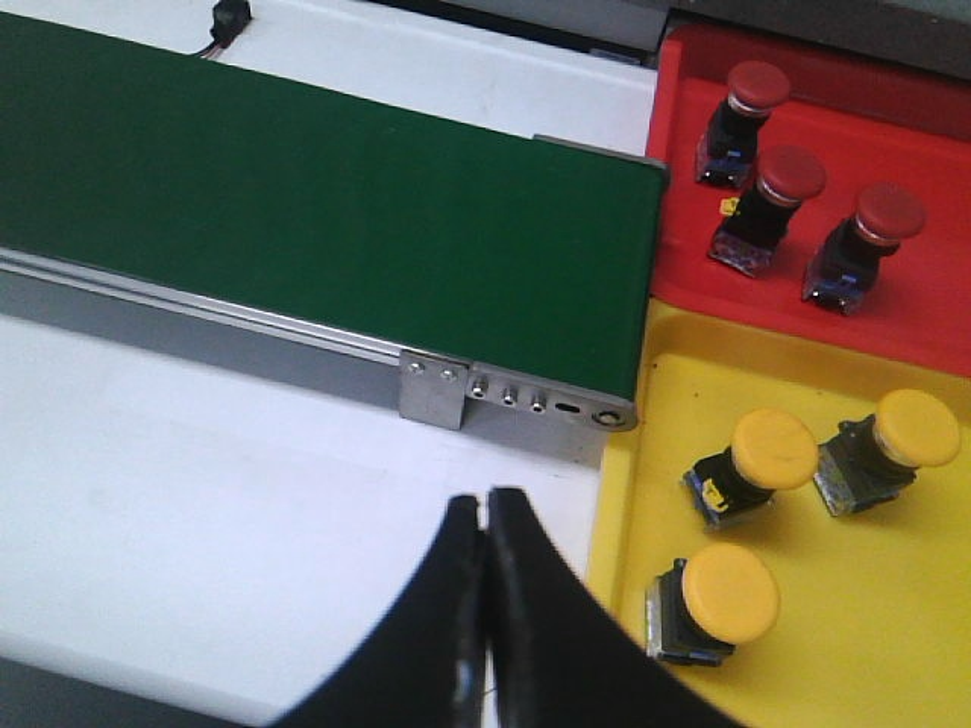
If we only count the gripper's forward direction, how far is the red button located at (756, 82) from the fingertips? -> 0.380 metres
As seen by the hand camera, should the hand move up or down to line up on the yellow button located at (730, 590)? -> Down
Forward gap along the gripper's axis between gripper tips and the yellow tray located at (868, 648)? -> 0.189 metres
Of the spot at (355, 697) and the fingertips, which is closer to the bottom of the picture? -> The spot at (355, 697)
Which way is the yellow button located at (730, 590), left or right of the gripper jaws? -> Right
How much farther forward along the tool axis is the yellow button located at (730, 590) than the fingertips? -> 0.143 metres
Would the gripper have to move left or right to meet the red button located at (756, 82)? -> Right
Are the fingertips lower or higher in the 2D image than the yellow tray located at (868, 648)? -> Higher
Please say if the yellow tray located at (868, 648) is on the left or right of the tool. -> Right
